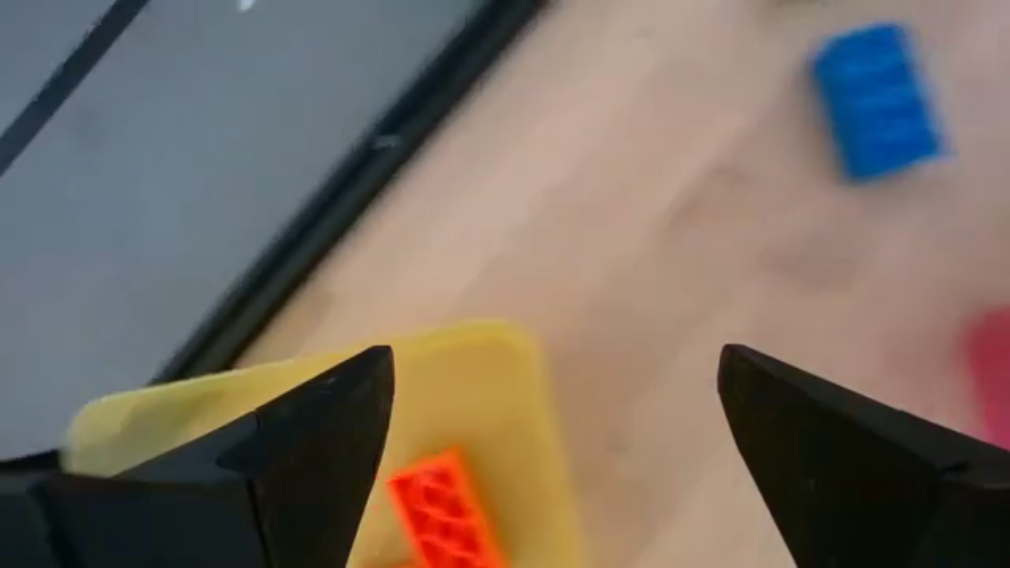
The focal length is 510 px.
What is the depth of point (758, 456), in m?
0.093
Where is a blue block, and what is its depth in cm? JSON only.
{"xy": [868, 79], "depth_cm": 21.4}
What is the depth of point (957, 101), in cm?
22.9
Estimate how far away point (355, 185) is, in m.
0.242
